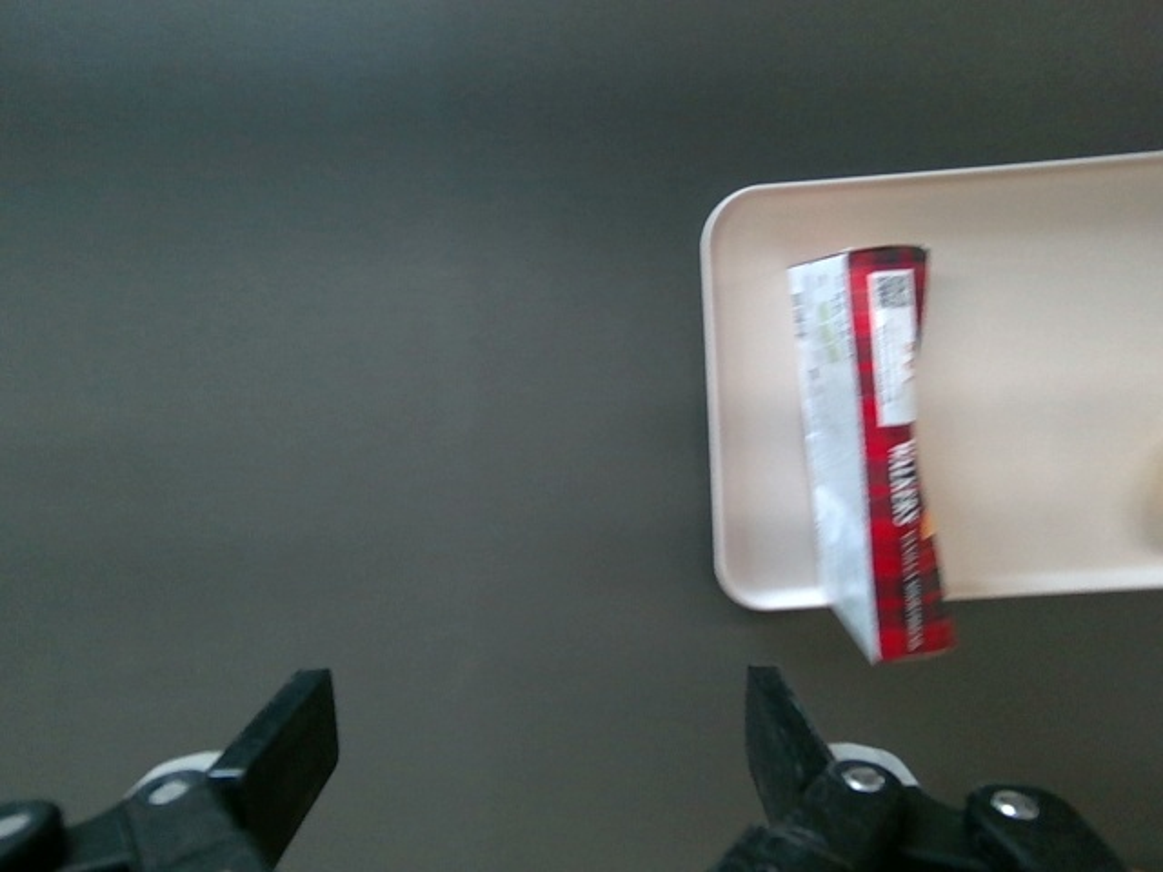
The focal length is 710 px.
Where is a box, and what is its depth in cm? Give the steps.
Location: (893, 489)
Opposite edges: (855, 251), (887, 660)
Size in pixels = √((887 − 855)² + (660 − 251)²) = 410 px
Physical size ≈ 20.2 cm
Depth = focal length × physical size / size in pixels = 710 × 20.2 / 410 = 35.0 cm
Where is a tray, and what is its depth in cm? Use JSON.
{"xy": [720, 455], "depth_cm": 44.8}
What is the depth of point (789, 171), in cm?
42.3
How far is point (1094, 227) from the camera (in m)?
0.419
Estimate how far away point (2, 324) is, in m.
0.461
